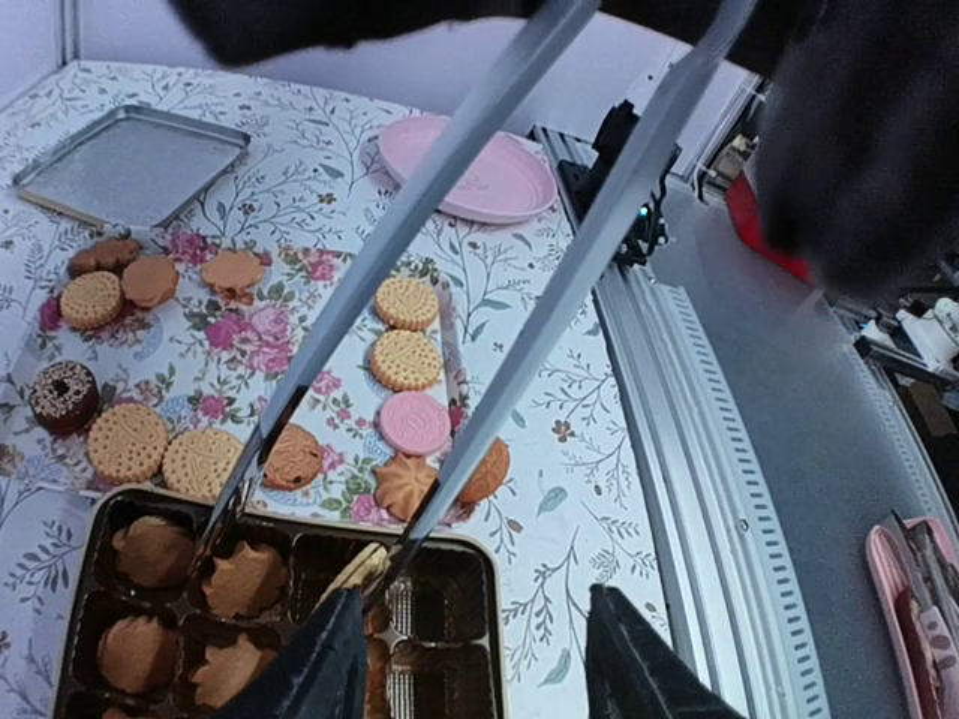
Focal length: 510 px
### Within the frame, could more equal-width items be lined up side by side to the left of the brown cookie located at (294,463) than to its right?
No.

### Is the horizontal gap from the brown cookie located at (294,463) to the right edge bigger than half the image width?
Yes.

